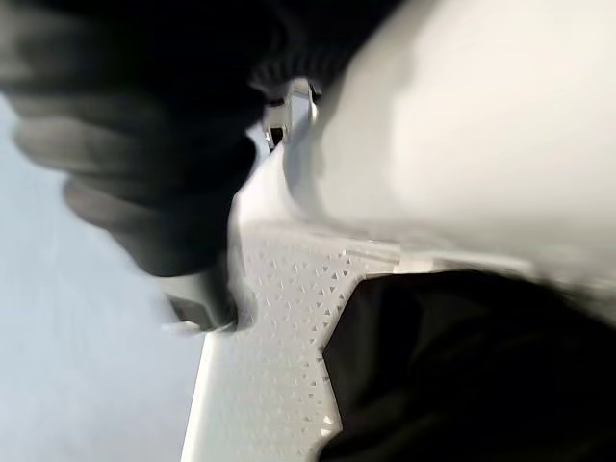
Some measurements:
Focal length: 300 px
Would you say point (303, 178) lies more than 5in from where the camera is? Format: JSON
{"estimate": false}
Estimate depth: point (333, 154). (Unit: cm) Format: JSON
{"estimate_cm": 8.0}
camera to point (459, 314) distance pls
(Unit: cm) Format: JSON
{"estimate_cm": 12.4}
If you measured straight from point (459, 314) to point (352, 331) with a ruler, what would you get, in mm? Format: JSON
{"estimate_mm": 45}
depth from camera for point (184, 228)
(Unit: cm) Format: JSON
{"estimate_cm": 6.5}
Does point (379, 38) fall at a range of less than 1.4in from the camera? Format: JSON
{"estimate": false}
